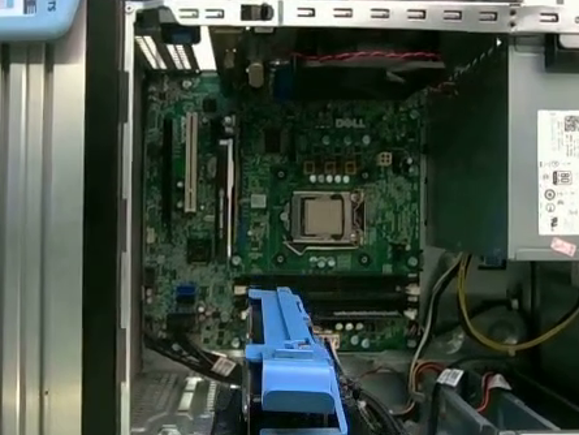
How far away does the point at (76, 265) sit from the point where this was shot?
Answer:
45.9 centimeters
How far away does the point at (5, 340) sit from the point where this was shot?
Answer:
45.4 centimeters
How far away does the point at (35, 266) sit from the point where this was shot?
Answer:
45.6 centimeters
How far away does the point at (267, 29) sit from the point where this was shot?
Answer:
31.1 centimeters
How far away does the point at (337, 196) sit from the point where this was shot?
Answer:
45.4 centimeters
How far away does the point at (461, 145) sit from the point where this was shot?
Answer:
40.1 centimeters
